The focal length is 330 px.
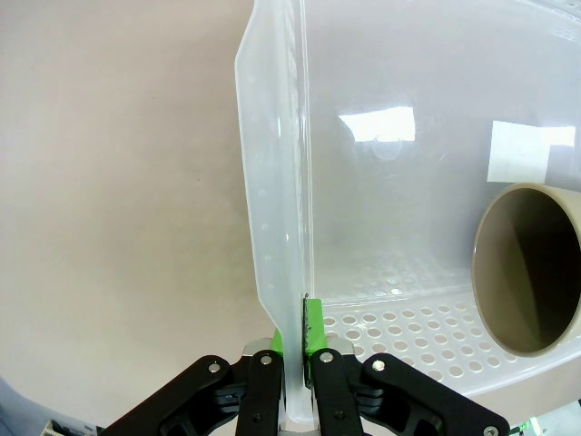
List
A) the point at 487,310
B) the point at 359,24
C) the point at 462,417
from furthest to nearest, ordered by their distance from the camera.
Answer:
the point at 487,310 → the point at 359,24 → the point at 462,417

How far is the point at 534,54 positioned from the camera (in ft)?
0.46

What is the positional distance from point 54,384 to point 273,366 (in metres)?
0.36

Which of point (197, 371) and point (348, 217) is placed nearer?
point (197, 371)

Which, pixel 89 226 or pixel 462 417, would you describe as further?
pixel 89 226

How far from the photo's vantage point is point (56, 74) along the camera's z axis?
0.15 metres

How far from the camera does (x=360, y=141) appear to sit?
171mm

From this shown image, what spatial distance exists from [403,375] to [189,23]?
181 millimetres

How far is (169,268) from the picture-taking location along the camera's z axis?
8.06 inches

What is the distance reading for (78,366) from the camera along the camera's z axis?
261 mm

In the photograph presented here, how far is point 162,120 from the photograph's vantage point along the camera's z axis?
16.7cm

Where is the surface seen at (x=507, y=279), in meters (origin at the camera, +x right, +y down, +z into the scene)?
(0.141, 0.037, 0.179)

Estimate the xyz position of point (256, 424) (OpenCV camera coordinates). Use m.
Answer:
(-0.009, 0.052, 0.074)

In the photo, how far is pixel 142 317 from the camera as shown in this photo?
0.733ft

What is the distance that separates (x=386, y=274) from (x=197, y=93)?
0.16m

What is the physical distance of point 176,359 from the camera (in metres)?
0.24

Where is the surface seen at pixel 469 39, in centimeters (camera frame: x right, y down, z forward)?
(10.0, -10.1, 14.3)

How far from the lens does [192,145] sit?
0.564 ft

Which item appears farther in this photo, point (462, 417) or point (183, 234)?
point (183, 234)

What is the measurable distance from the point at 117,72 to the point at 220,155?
7.9cm

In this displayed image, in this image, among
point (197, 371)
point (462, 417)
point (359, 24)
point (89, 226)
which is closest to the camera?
point (462, 417)

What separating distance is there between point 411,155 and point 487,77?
0.07 meters

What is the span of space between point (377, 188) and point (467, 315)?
10.4 centimetres
